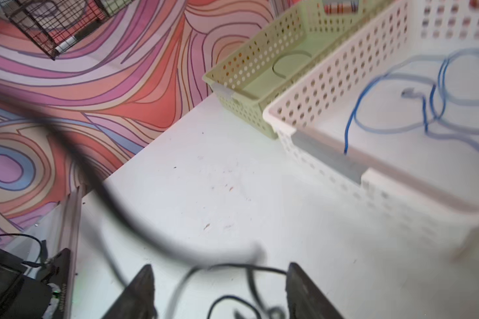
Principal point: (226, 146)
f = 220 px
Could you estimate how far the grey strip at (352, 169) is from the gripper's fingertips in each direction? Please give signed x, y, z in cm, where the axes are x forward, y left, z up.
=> (8.4, -11.1, 3.5)
